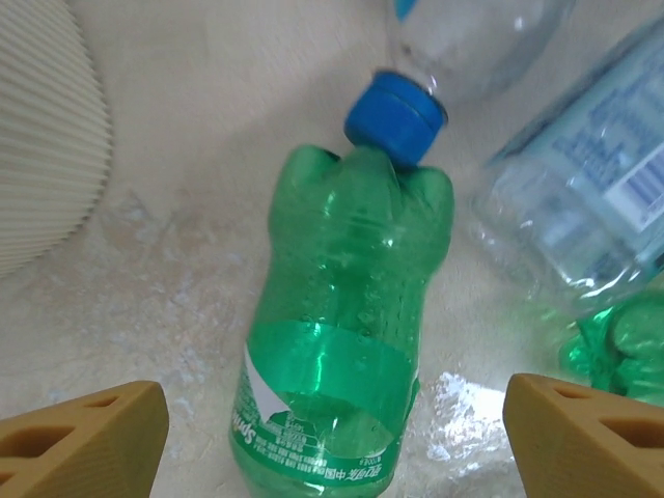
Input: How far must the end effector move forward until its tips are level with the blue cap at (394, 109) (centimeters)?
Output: About 7 cm, forward only.
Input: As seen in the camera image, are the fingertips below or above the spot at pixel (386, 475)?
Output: In the camera image, the fingertips are above the spot at pixel (386, 475).
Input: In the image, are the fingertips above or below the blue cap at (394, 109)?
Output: The fingertips appear below the blue cap at (394, 109) in the image.
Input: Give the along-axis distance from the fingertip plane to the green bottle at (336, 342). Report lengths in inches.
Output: Approx. 1 in.
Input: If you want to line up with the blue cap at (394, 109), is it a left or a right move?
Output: Right.
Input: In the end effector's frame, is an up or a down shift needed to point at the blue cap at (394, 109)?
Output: It's up in the gripper's frame.
